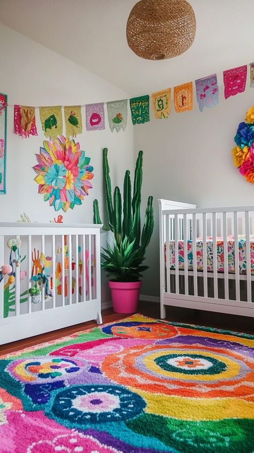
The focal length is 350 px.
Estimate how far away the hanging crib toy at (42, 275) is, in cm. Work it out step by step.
Edge pixels: (37, 249), (37, 303)
True size ≈ 33.1 cm
Size in the image = 303 - 249 = 54 px
Depth = focal length * true size / size in the image = 350 * 33.1 / 54 = 214.5 cm
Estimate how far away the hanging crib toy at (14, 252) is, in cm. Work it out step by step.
Edge pixels: (16, 236), (16, 267)
True size ≈ 17.0 cm
Size in the image = 267 - 236 = 31 px
Depth = focal length * true size / size in the image = 350 * 17.0 / 31 = 191.9 cm
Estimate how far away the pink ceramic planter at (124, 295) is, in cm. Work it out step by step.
Edge pixels: (124, 282), (124, 314)
True size ≈ 25.8 cm
Size in the image = 314 - 282 = 32 px
Depth = focal length * true size / size in the image = 350 * 25.8 / 32 = 282.2 cm
